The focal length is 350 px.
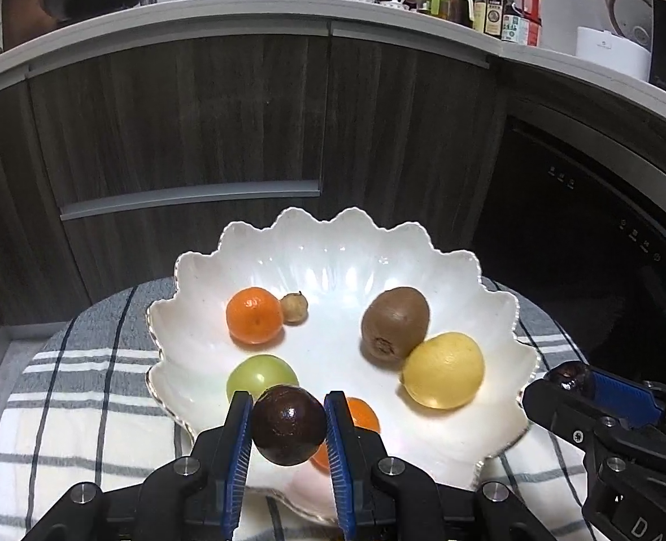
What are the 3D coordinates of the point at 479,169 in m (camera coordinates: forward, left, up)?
(0.766, -0.358, 0.250)

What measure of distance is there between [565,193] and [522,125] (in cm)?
17.9

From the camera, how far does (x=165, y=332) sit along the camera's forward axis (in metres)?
0.215

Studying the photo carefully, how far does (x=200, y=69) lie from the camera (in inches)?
20.51

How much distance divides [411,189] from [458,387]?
620 millimetres

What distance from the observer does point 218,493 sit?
61 mm

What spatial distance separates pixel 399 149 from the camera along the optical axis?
70.7cm

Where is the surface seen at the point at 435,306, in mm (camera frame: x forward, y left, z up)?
(317, -97, -32)

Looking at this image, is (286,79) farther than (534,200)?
No

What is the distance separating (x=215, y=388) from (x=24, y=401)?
18.4 centimetres

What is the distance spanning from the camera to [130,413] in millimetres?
214

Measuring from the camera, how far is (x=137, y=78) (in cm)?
49.2

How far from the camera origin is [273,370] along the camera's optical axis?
0.677 ft

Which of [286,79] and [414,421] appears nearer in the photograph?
[414,421]

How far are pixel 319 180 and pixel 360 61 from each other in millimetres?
267

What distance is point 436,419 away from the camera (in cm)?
23.4

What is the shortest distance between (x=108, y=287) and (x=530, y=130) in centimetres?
102.5

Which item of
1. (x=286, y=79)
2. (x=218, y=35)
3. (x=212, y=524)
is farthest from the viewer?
(x=286, y=79)

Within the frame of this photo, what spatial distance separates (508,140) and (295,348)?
0.669 metres

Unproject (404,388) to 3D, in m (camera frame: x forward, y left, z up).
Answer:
(0.258, -0.058, -0.090)

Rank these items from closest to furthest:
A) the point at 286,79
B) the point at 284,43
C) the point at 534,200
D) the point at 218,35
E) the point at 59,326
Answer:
the point at 218,35 < the point at 284,43 < the point at 286,79 < the point at 534,200 < the point at 59,326

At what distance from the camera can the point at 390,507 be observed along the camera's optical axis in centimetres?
6.1

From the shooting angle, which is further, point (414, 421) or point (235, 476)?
point (414, 421)
